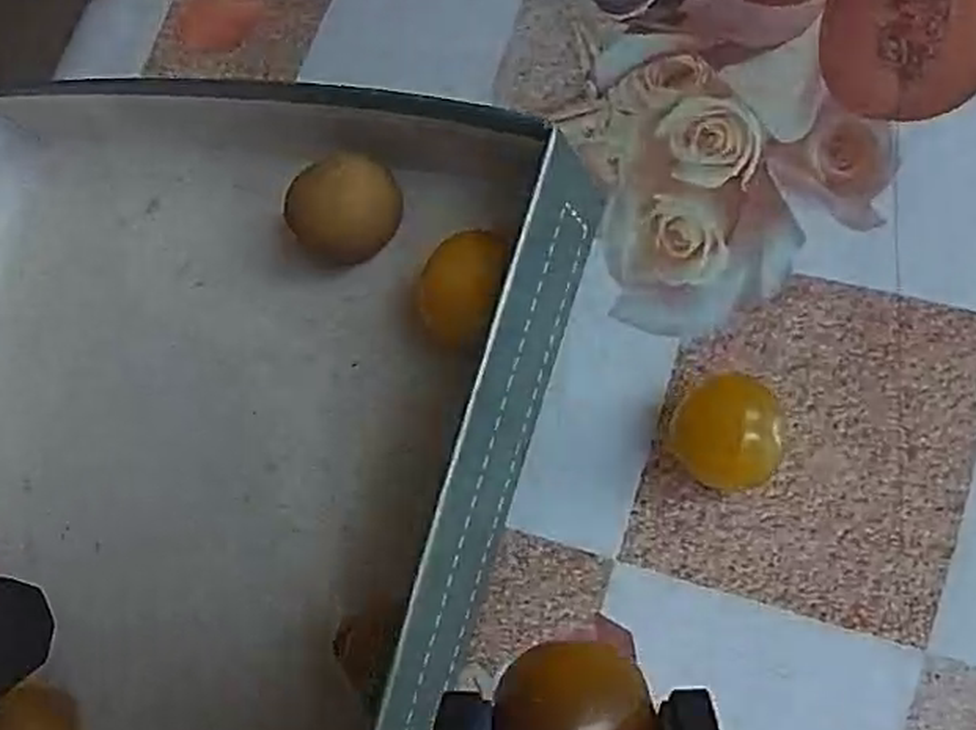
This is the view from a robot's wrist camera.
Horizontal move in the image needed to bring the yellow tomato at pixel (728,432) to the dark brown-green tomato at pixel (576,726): left.
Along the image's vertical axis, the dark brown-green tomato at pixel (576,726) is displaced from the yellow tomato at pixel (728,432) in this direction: down.
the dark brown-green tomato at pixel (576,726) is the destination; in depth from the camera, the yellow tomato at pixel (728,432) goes closer
